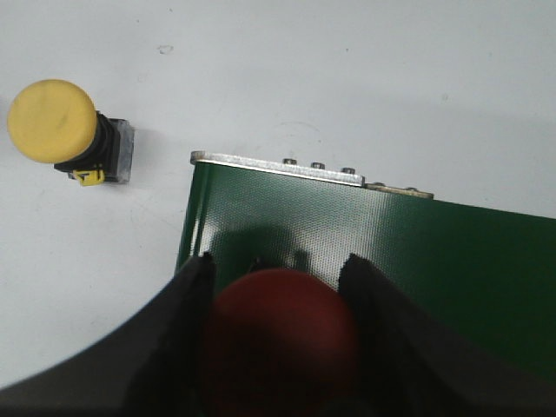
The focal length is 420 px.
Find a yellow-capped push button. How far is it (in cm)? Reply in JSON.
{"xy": [53, 115], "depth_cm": 18.9}
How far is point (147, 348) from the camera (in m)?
0.07
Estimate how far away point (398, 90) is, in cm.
27.7
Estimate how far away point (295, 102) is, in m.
0.27
